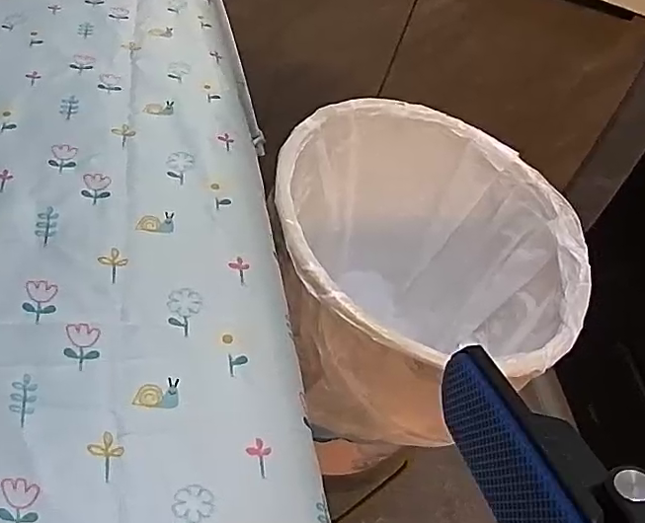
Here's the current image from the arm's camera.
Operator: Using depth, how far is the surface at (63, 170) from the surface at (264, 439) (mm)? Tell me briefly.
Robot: The 3D distance between the surface at (63, 170) and the surface at (264, 439) comes to 181 millimetres.
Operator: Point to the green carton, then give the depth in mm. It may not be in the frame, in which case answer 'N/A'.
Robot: N/A
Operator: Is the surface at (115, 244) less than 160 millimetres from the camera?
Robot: no
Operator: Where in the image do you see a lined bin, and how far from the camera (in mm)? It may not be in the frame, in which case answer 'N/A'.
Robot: (432, 258), 580 millimetres
